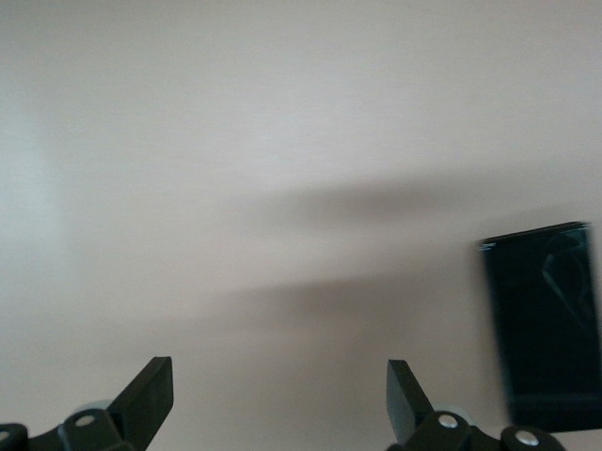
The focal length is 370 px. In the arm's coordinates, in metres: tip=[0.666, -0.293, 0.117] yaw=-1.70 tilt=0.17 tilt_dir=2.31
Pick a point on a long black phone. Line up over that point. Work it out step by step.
Long black phone: pixel (538, 270)
Where the gripper would land: (308, 273)
Gap right in the picture ≈ 0.165 m
Gap up in the picture ≈ 0.010 m
Picture right, in the arm's axes = (cos(yaw), sin(yaw)) = (cos(-1.70), sin(-1.70)) = (-0.129, -0.992)
Picture up, in the arm's axes = (-sin(yaw), cos(yaw)) = (0.992, -0.129)
Move = gap right · picture right + gap up · picture up = 0.165 · (-0.129, -0.992) + 0.010 · (0.992, -0.129) = (-0.011, -0.165) m
New position = tip + move = (0.666, -0.293) + (-0.011, -0.165) = (0.655, -0.458) m
Length of the move = √((-0.011)² + (-0.165)²) = 0.165 m
Lined up to begin with (within 0.02 m)? 0.165 ≥ 0.02, so no
